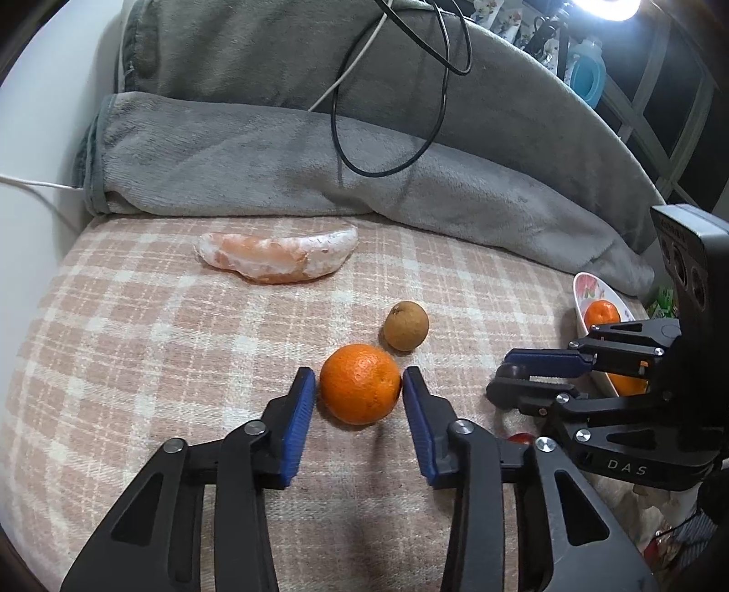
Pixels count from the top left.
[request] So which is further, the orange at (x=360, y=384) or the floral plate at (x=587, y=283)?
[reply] the floral plate
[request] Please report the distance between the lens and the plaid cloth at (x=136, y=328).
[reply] 11.6 centimeters
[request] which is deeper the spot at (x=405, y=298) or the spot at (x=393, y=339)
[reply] the spot at (x=405, y=298)
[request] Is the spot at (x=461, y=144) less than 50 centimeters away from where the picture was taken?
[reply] yes
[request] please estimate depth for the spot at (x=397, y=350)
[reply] 15.5 centimeters
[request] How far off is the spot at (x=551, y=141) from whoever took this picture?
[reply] 21.0 centimeters
